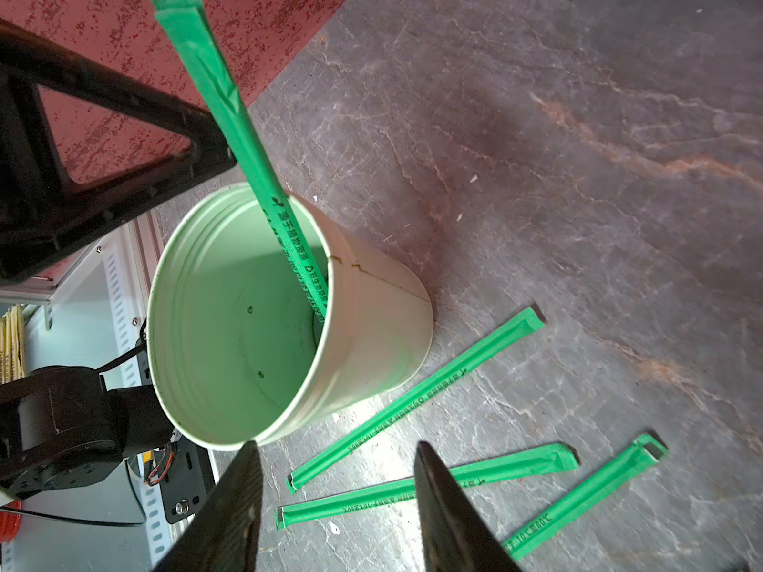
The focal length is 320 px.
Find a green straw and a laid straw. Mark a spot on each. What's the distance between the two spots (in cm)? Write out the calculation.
Green straw: at (524, 322), depth ≈ 21.2 cm
Laid straw: at (546, 459), depth ≈ 19.7 cm
Offset across the image ≈ 7.7 cm
Depth offset = 21.2 − 19.7 = 1.5 cm
Straight-line distance = √(offset across the image² + depth offset²) = √(7.7² + 1.5²) = 7.8 cm
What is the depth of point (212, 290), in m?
0.187
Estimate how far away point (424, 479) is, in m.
0.087
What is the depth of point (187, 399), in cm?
15.3
